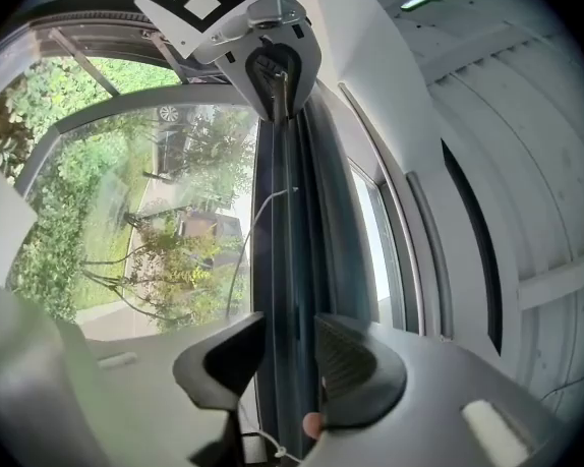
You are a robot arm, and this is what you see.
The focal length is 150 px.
Question: what is distance of pixel (404, 134) to the camera
(in inches) Return JSON.
Answer: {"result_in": 17.0}

Question: closer to camera: pixel (404, 322) or pixel (313, 122)? Return JSON.
Answer: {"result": "pixel (313, 122)"}

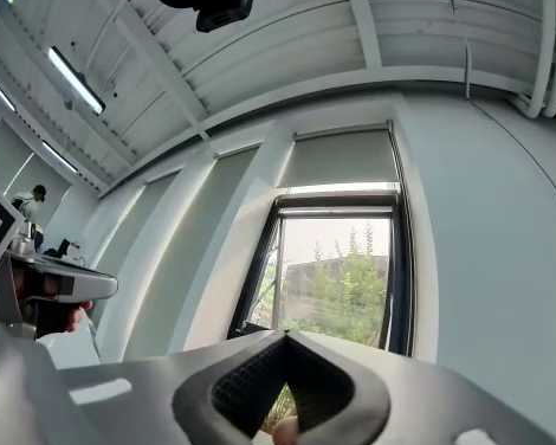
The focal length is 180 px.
Question: what is distance of the grey panel near (347, 160) to the camera
(in inches) Return JSON.
Answer: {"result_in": 42.2}

Question: closer to camera: pixel (211, 92) or pixel (375, 245)? Return JSON.
Answer: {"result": "pixel (375, 245)"}

